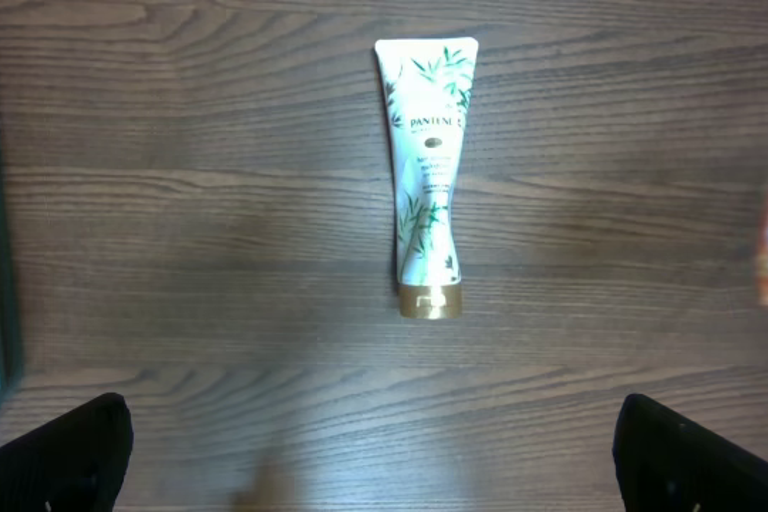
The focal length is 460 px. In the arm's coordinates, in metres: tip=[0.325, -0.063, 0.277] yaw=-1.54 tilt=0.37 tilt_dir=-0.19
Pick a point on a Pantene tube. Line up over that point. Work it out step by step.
Pantene tube: at (427, 64)
Spot straight below the gripper: (331, 266)
Error right in the image ≈ 0.070 m
Error up in the image ≈ 0.155 m
Image right, in the arm's axes = (cos(yaw), sin(yaw)) = (cos(-1.54), sin(-1.54)) = (0.031, -1.000)
Image up, in the arm's axes = (-sin(yaw), cos(yaw)) = (1.000, 0.031)
Move = error right × image right + error up × image up = 0.070 × (0.031, -1.000) + 0.155 × (1.000, 0.031) = (0.157, -0.065) m
New position = tip + move = (0.325, -0.063) + (0.157, -0.065) = (0.482, -0.128) m
Distance to move = √(0.157² + (-0.065)²) = 0.170 m
Already lined up (within 0.02 m)? 0.170 ≥ 0.02, so no
